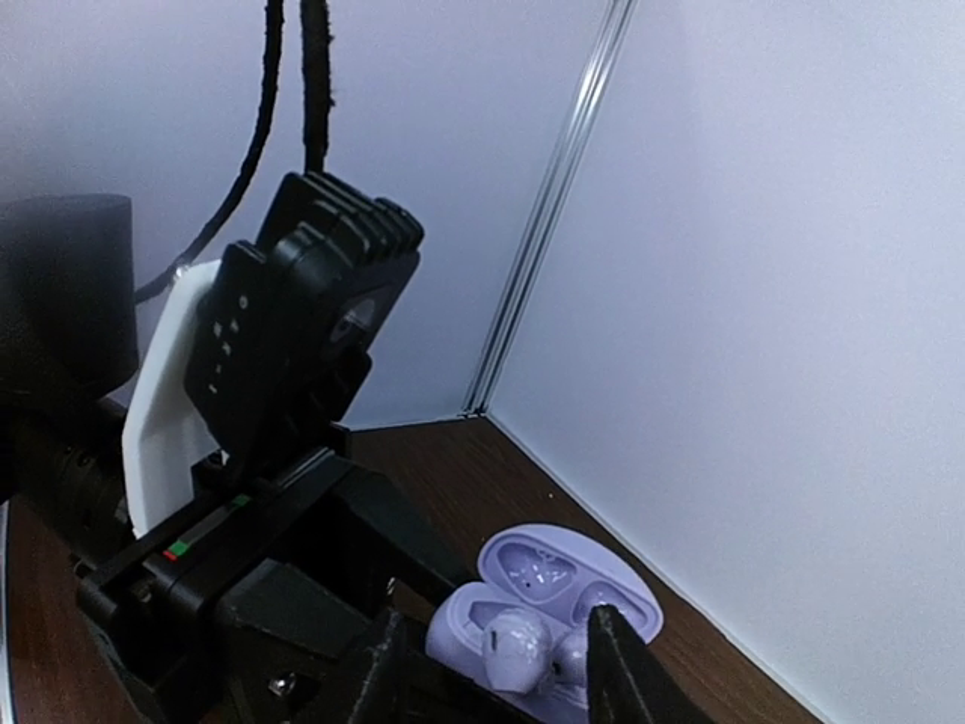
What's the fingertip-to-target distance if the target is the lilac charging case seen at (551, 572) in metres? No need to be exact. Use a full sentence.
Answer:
Measured from the fingertips, the lilac charging case seen at (551, 572) is 0.02 meters away.
